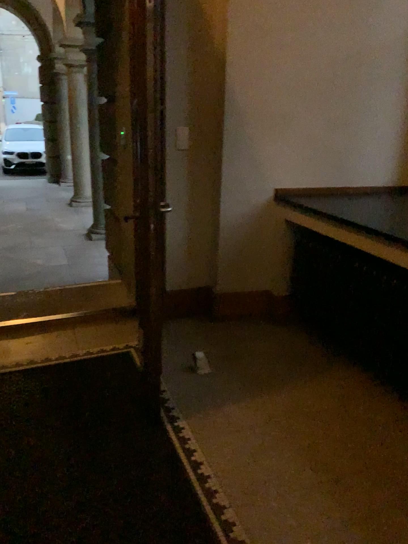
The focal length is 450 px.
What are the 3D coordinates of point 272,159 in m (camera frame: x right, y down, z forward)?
(0.46, -0.71, 2.98)

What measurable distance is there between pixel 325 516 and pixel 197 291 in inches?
73.3

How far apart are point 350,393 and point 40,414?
1.61 metres

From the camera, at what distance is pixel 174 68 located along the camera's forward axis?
2740 millimetres

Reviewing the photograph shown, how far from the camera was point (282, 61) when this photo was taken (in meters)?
2.78

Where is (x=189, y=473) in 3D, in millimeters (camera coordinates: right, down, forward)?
(-58, 858, 1855)

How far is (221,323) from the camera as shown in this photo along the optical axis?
3.20 metres

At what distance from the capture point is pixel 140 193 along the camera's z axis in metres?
1.81

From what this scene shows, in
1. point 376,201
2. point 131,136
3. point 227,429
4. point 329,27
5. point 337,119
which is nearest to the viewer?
point 131,136

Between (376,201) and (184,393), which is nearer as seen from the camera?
(184,393)

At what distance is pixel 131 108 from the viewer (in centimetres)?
172

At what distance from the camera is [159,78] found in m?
1.72

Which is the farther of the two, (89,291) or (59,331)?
(89,291)

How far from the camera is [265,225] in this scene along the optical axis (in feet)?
10.2

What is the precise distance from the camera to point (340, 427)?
217cm

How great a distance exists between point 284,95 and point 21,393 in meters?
2.34

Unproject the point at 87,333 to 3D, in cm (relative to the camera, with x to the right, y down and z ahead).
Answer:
(-77, 45, 298)

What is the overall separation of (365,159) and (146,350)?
2.09m

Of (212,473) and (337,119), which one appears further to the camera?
(337,119)

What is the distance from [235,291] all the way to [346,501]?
5.53 ft

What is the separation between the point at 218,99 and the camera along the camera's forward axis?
291 centimetres

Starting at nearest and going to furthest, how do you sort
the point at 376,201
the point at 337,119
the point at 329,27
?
the point at 329,27 → the point at 337,119 → the point at 376,201

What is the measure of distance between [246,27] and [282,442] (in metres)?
2.31
